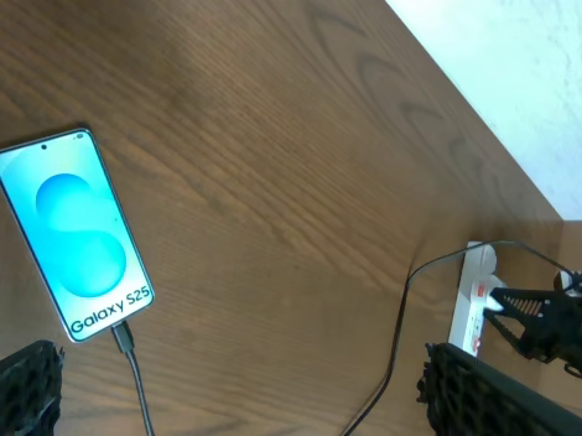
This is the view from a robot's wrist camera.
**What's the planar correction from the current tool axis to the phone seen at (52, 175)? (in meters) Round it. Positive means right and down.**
(-0.13, 0.02)

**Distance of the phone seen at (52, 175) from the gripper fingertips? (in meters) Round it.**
0.24

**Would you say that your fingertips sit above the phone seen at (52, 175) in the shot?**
no

